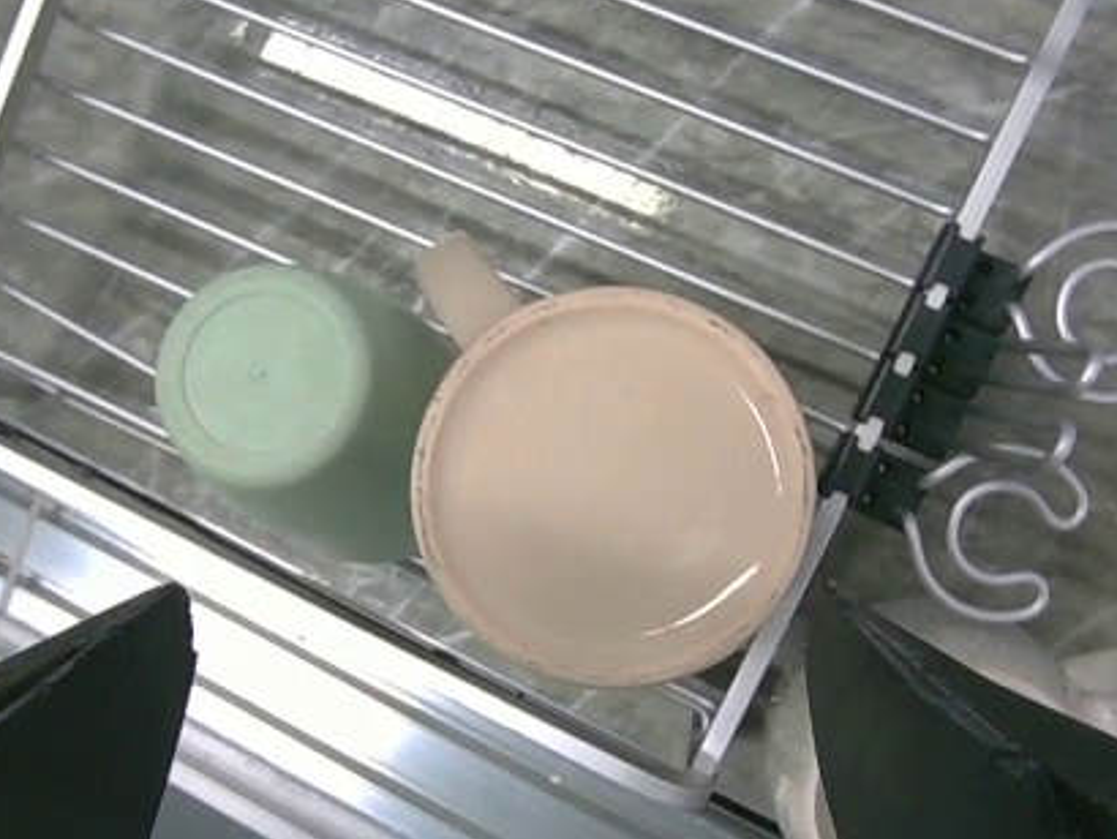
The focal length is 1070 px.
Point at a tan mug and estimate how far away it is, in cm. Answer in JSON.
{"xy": [614, 491], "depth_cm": 19.7}
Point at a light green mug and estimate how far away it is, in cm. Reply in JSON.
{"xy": [301, 380], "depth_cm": 24.1}
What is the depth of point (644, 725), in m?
0.382
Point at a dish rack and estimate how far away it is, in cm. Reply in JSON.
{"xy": [717, 69], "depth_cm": 36.8}
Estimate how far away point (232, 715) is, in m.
0.410
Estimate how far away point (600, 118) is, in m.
0.376
